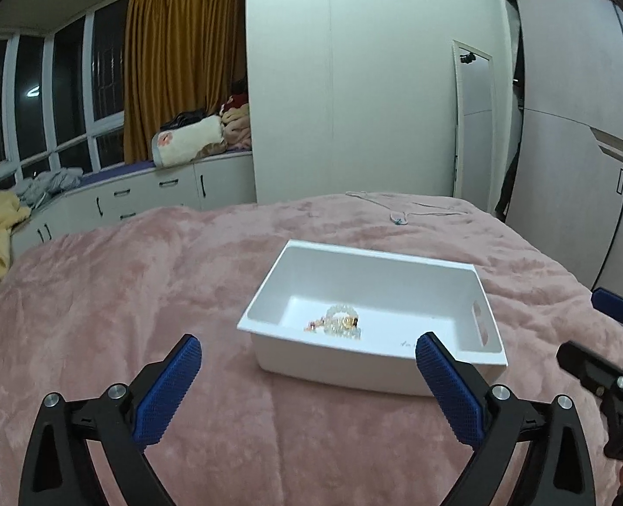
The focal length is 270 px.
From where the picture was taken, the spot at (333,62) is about 104.7 cm away.
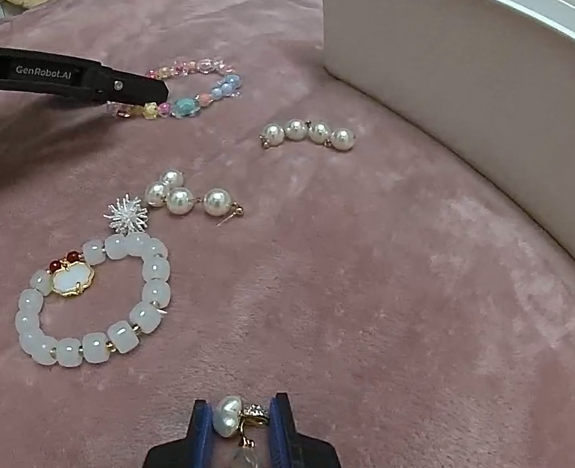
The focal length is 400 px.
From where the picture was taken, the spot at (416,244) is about 15.9 cm away.
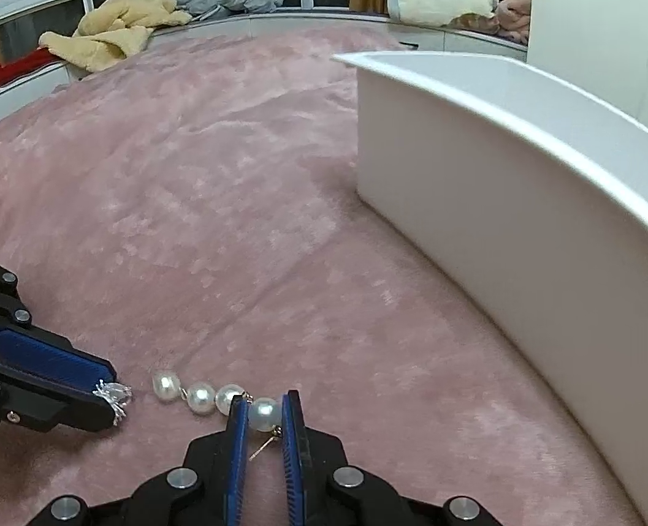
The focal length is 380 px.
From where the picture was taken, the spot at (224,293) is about 17.8 cm away.
